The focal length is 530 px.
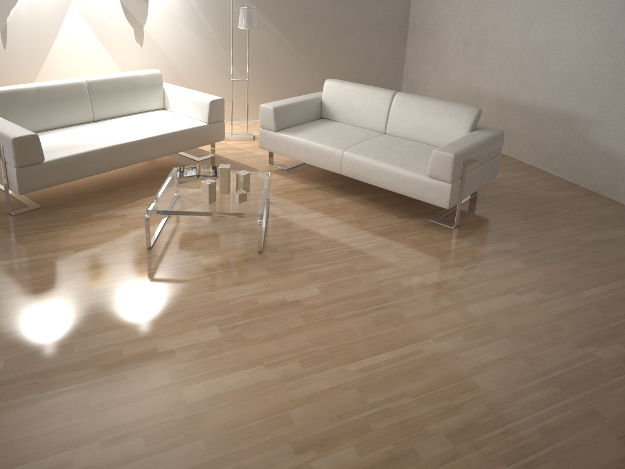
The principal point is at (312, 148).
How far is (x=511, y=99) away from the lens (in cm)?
526

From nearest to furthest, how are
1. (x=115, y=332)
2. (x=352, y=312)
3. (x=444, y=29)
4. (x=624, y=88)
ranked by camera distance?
(x=115, y=332)
(x=352, y=312)
(x=624, y=88)
(x=444, y=29)

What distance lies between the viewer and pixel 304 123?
4713mm

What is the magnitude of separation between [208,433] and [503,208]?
2.88m

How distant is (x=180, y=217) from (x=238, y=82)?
2.50 m

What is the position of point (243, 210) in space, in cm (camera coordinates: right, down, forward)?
(-42, 38, 325)

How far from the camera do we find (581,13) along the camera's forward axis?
450 centimetres

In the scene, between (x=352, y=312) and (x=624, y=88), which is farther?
(x=624, y=88)

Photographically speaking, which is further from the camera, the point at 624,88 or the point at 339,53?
the point at 339,53

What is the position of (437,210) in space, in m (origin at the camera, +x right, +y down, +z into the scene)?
(0.94, 0.46, 4.01)

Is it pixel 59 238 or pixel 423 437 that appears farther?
pixel 59 238

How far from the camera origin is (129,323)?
2.57 m

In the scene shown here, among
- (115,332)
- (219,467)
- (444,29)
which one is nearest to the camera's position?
(219,467)

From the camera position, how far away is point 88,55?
5.12 m

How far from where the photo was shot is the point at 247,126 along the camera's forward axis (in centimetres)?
544

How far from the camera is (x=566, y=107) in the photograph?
471 cm

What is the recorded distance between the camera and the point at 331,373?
232 cm

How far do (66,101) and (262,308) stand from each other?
251 centimetres

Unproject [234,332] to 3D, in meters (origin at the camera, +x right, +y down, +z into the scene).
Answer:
(-0.37, 0.87, 2.55)

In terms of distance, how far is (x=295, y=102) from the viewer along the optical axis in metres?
4.61

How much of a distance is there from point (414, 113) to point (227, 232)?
1796mm

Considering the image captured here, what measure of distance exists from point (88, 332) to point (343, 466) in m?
1.33

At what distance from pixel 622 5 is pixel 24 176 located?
4521 millimetres
